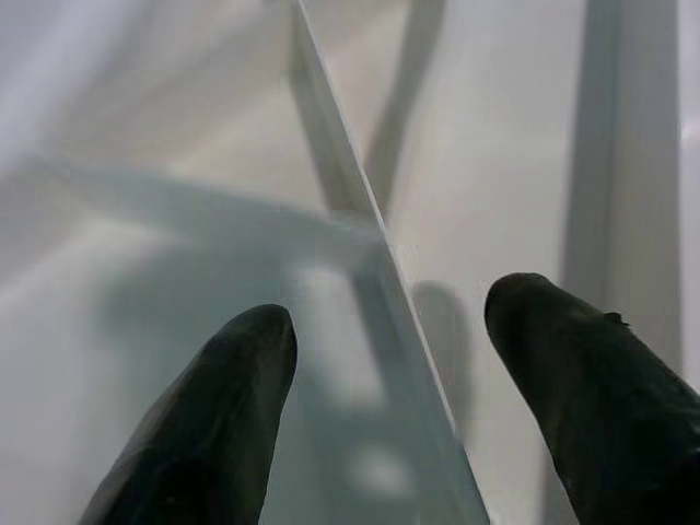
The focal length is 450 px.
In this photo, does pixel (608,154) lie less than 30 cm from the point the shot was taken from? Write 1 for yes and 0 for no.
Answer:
1
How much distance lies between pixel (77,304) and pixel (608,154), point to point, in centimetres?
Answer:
~19.7 cm
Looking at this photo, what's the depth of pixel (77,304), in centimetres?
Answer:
~15.0 cm
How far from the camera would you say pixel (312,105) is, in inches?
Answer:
~7.2 in
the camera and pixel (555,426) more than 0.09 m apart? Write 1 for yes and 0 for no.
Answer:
0
